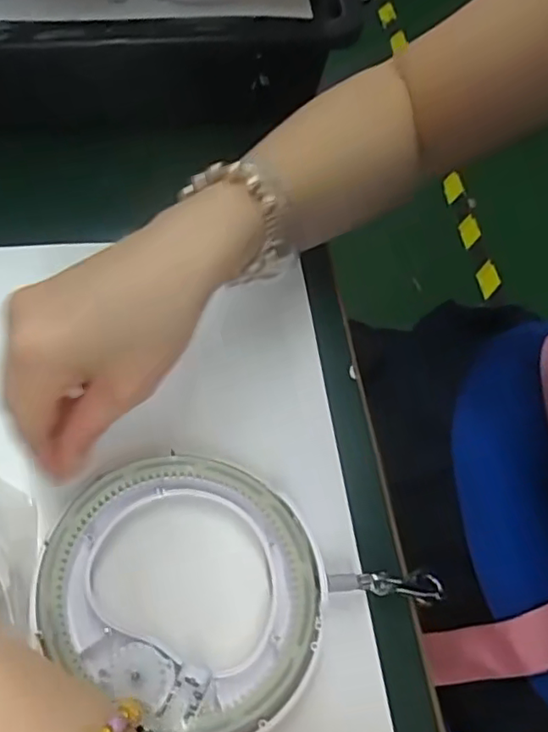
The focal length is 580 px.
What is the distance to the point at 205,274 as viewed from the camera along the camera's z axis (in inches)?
9.37

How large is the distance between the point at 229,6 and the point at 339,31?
7.1 centimetres

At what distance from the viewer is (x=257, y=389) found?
369 mm

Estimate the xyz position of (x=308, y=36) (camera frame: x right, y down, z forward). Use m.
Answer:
(0.018, -0.208, 0.389)

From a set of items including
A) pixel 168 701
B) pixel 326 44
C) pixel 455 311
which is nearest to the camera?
pixel 168 701

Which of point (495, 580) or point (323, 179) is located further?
point (495, 580)

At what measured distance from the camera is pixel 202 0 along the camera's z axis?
0.378 meters

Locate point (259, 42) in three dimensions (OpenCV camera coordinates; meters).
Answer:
(-0.013, -0.203, 0.382)

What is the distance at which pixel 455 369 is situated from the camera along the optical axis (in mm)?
467

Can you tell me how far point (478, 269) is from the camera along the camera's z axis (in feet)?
4.595

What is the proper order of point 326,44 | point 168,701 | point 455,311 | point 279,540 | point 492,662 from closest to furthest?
1. point 168,701
2. point 279,540
3. point 492,662
4. point 326,44
5. point 455,311

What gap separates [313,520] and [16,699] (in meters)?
0.190

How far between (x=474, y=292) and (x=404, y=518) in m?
1.121

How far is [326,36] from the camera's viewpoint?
39.2 cm

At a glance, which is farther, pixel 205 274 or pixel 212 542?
pixel 212 542

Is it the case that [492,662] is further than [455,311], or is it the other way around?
[455,311]

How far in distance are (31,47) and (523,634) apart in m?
0.450

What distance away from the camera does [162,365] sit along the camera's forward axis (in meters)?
0.236

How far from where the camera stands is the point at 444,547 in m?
0.374

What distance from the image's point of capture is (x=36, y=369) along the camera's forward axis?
8.09 inches

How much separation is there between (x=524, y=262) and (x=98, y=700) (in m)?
1.413

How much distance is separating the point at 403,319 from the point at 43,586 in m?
1.238

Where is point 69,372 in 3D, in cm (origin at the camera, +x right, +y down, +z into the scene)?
(-7.8, 0.3, 21.2)
